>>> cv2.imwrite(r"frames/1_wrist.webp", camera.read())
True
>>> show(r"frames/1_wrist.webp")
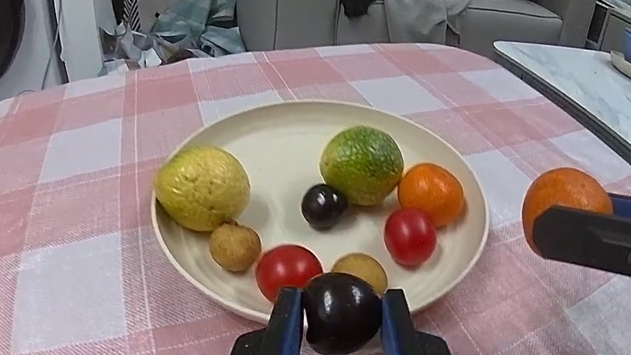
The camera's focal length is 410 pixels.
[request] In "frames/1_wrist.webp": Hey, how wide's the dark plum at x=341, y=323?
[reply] 22 mm
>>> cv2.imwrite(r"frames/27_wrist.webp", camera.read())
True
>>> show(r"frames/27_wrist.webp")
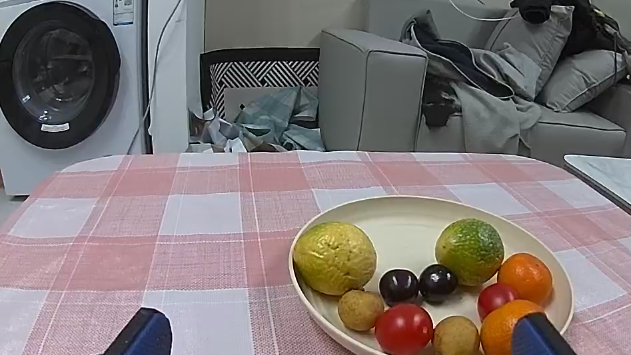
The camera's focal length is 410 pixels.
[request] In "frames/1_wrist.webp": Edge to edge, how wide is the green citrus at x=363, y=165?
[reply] 47 mm
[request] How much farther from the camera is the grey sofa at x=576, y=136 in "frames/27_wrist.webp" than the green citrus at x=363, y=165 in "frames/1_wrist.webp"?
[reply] 1073 mm
